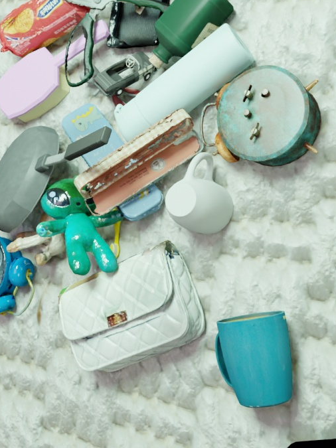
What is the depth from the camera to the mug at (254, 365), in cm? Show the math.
Opposite edges: (256, 313), (256, 407)
True span parallel to the image plane ≈ 11.6 cm
Span in pixels = 407 - 313 = 94 px
Focal length ≈ 610 px
Depth = focal length · true span / span in pixels = 610 · 11.6 / 94 = 75.3 cm
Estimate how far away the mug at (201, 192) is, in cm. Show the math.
Opposite edges: (201, 152), (201, 234)
True span parallel to the image plane ≈ 10.7 cm
Span in pixels = 234 - 152 = 82 px
Depth = focal length · true span / span in pixels = 610 · 10.7 / 82 = 79.6 cm
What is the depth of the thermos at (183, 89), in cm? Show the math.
Opposite edges: (119, 134), (242, 41)
True span parallel to the image plane ≈ 21.3 cm
Span in pixels = √((242 - 119)² + (134 - 41)²) = 154 px
Depth = focal length · true span / span in pixels = 610 · 21.3 / 154 = 84.4 cm
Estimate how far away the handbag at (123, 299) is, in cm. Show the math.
Opposite edges: (66, 339), (194, 282)
True span parallel to the image plane ≈ 19.3 cm
Span in pixels = √((194 - 66)² + (339 - 282)²) = 140 px
Depth = focal length · true span / span in pixels = 610 · 19.3 / 140 = 84.1 cm
